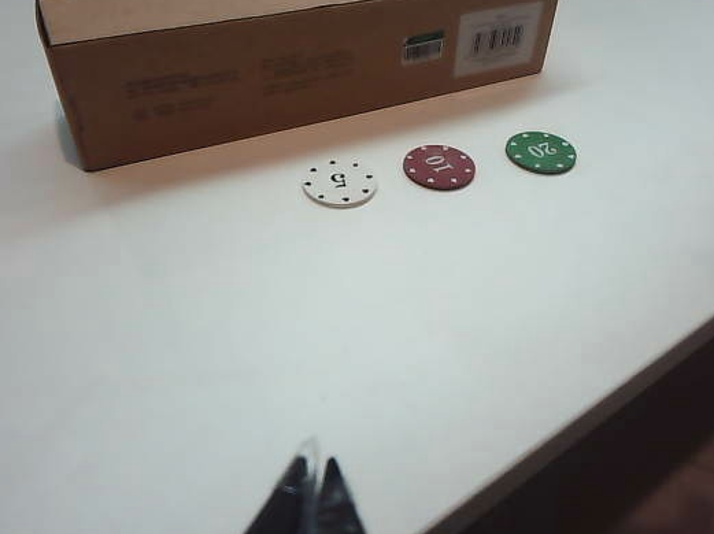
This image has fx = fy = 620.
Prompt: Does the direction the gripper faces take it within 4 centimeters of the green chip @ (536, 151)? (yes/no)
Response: no

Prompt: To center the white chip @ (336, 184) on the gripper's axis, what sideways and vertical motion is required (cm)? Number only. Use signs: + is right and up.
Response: -1.2, -5.1

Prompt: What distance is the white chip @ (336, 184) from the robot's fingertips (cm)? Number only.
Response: 22.8

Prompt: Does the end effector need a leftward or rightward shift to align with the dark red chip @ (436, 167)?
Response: right

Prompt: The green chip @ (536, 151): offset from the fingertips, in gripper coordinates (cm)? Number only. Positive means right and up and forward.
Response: 9.7, -4.7, 26.0

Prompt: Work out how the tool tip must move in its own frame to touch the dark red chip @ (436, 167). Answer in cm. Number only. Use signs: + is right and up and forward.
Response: 4.0, -4.9, 23.9

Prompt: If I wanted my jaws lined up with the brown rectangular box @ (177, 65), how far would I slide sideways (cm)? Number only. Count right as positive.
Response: -8.8

